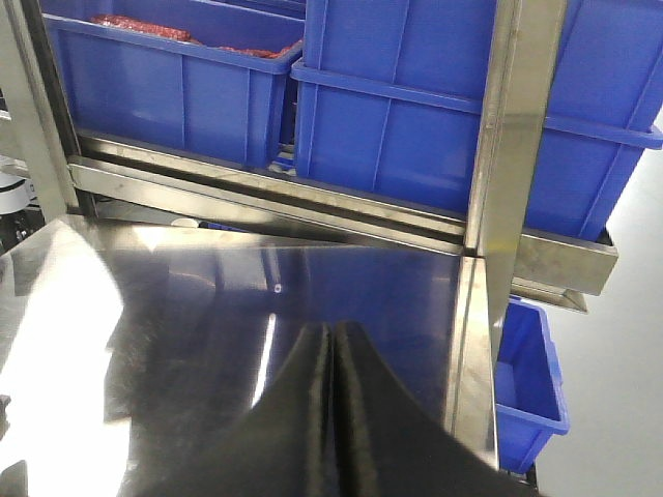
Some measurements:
Q1. how much further is the surface at (644,420) than the surface at (261,70) from the cam
In inches, please. Digits only.
A1. 29.6

Q2. In this picture, how far from the camera is the surface at (312,223), in inches? Digits only.
A2. 27.5

Q3. which is nearer, the surface at (454,20) or the surface at (228,378)
A3. surface at (228,378)

Q4. What's the distance from my viewpoint to the surface at (35,333), in inches? Digits only.
A4. 20.7

Q5. Determine whether the surface at (554,235) is positioned at a distance of less than 40 in from the camera.
A5. yes

